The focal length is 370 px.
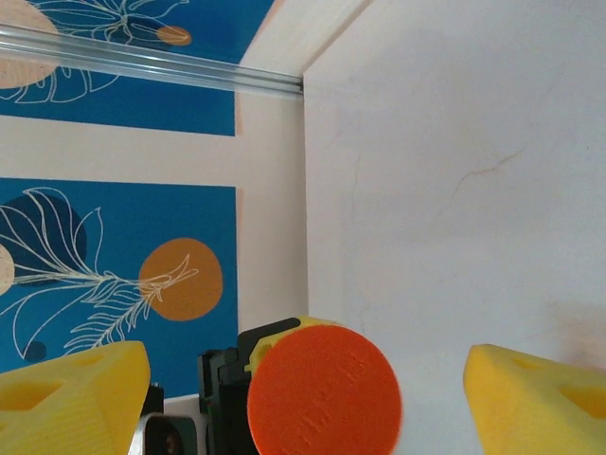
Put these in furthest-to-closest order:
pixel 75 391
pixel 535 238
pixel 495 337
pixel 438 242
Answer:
pixel 438 242
pixel 495 337
pixel 535 238
pixel 75 391

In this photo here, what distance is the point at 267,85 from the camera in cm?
81.0

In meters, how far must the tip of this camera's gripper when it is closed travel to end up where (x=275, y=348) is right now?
0.037

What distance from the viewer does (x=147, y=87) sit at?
0.728m

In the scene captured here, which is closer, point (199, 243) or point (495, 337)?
point (495, 337)

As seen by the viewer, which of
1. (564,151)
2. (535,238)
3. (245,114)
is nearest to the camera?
(564,151)

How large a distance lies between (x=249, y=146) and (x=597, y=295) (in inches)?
26.08

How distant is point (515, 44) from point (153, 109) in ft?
2.064

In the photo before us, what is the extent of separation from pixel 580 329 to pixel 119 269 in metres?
0.685

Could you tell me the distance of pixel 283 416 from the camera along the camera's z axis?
0.388ft

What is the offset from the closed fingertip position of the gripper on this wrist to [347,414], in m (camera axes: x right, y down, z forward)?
(0.014, 0.026, 0.024)

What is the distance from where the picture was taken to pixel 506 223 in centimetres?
34.9

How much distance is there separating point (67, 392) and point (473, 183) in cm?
39.2

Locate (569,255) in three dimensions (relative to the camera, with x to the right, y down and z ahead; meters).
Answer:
(0.216, 0.023, 0.296)

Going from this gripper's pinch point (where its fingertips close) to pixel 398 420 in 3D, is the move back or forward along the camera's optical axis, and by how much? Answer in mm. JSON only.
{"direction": "forward", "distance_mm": 23}

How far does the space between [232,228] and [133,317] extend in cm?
25.2

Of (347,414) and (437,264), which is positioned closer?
(347,414)

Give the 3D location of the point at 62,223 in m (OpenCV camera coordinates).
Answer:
(-0.425, -0.008, 0.659)

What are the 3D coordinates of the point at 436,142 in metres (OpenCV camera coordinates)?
(0.157, -0.098, 0.431)

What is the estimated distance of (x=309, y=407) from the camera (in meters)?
0.119

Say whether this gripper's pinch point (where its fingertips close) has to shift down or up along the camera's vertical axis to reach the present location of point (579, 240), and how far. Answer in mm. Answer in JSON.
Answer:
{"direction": "up", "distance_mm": 24}

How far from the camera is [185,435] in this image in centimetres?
17.1

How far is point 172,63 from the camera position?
2.400 ft

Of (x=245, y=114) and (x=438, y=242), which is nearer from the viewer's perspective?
(x=438, y=242)

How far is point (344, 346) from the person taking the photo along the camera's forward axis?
0.420ft

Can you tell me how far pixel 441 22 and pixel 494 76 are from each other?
0.362 feet

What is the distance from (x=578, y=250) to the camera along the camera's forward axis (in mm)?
291
